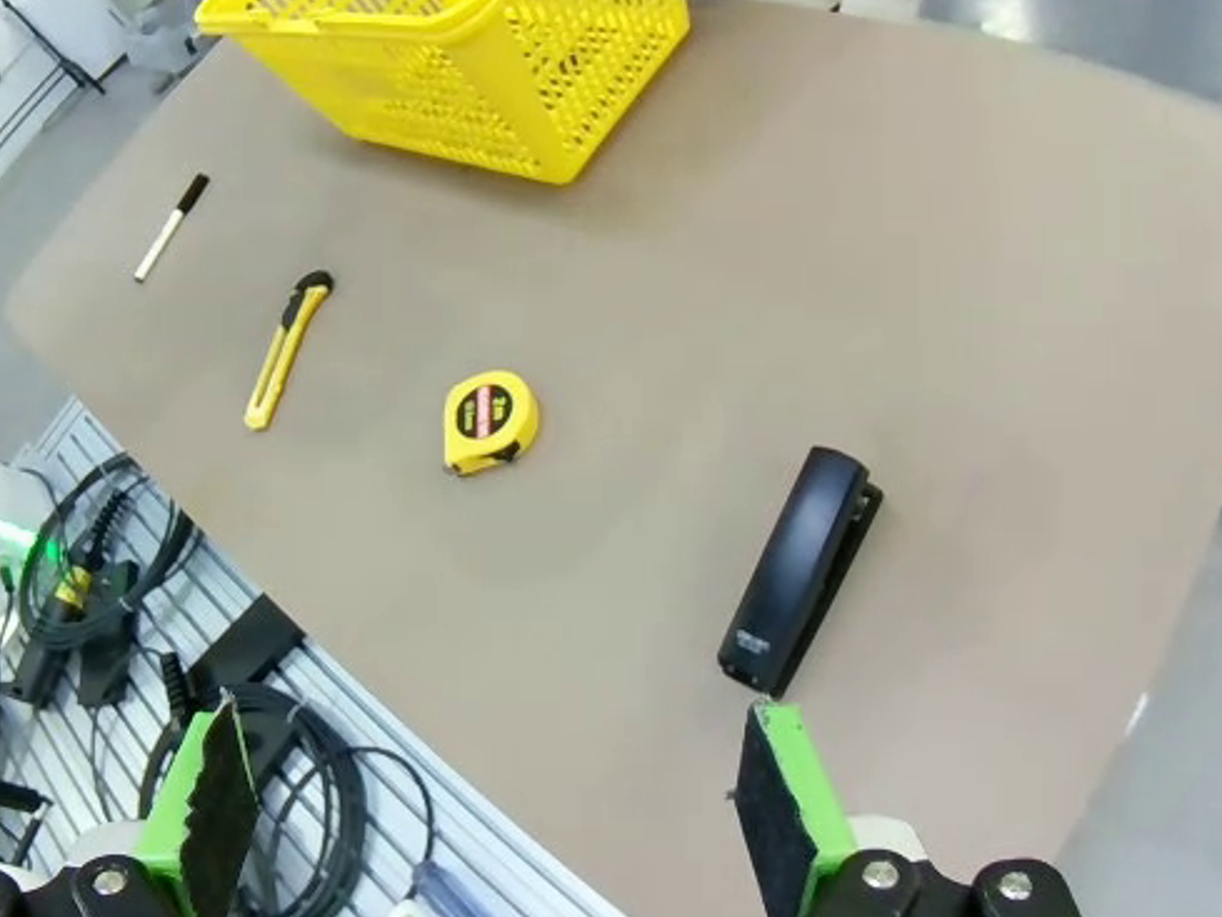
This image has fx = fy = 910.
If the box drawn around the round yellow tape measure is expanded until it covers the black stapler too, which vertical edge of the box stays where it was, the right or left one?
1. left
2. right

1

To close the gap between the black stapler and the round yellow tape measure by moving only the black stapler, which way should the arm slide it in the image, left or right?
1. right
2. left

2

